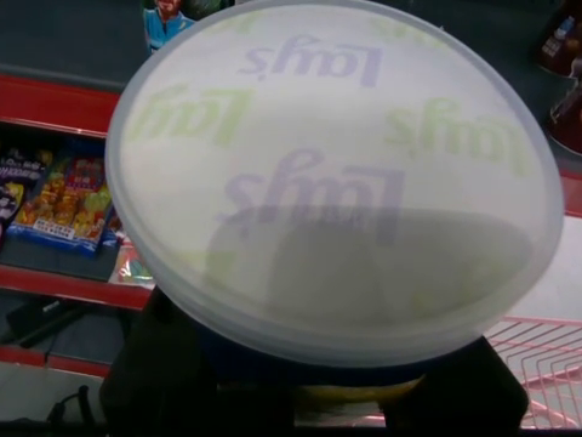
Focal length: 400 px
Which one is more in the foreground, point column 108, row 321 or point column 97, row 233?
Point column 97, row 233 sits closer.

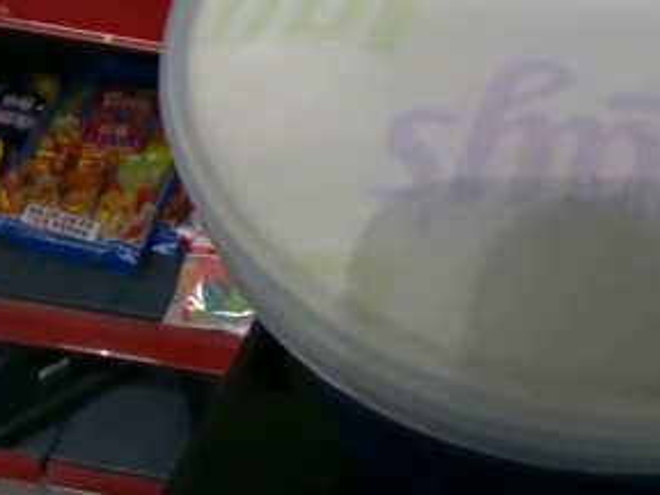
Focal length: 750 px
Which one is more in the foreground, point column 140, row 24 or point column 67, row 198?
Point column 140, row 24 sits closer.

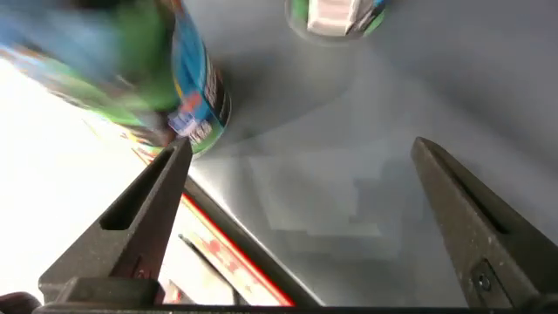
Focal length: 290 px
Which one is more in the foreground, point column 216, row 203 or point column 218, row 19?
Point column 216, row 203 sits closer.

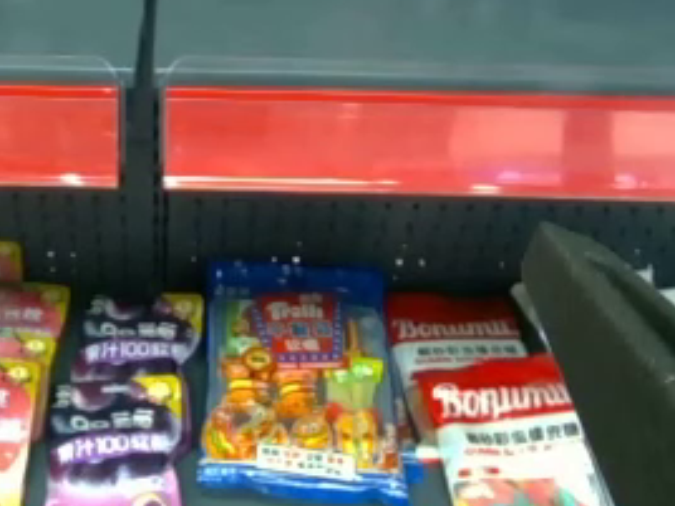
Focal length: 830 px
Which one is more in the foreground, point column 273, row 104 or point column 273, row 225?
Point column 273, row 104 sits closer.

